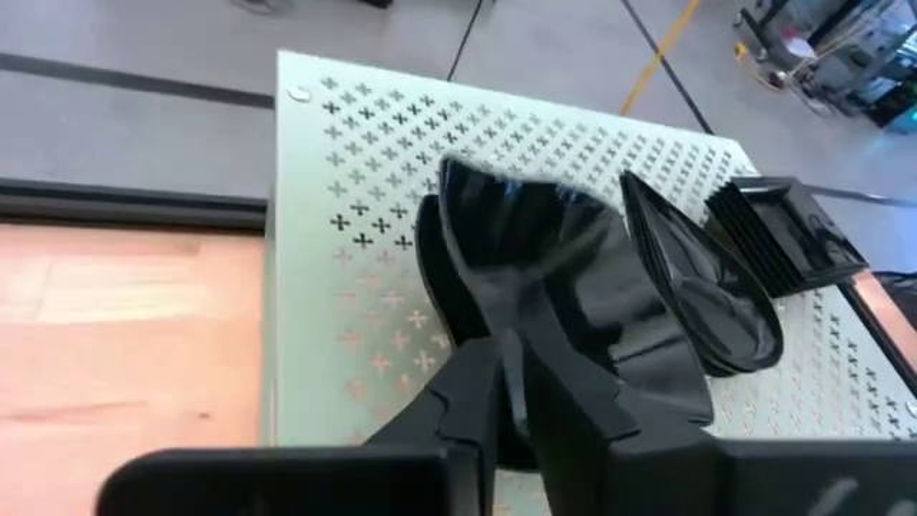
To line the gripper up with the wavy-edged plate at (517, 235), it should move 8 millimetres to the right and 11 millimetres up.
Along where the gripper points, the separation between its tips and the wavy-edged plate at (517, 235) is 52 millimetres.
